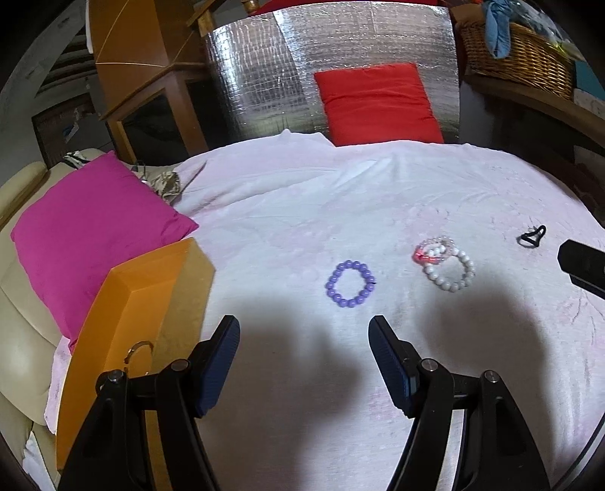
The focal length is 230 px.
pale bedspread pixel = x=303, y=212
straight-line distance the spot at pixel x=366, y=227 to the spot at pixel x=239, y=264 = 0.184 m
Euclidean distance the spot at pixel x=360, y=379 to the spot at pixel x=458, y=133 = 1.083 m
